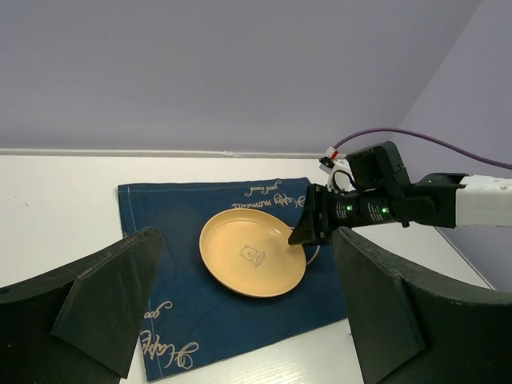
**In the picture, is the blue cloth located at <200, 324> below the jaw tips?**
yes

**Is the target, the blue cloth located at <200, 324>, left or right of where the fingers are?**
left

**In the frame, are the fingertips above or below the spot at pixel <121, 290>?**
above

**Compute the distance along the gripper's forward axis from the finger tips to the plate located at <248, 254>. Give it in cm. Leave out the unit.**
20.2

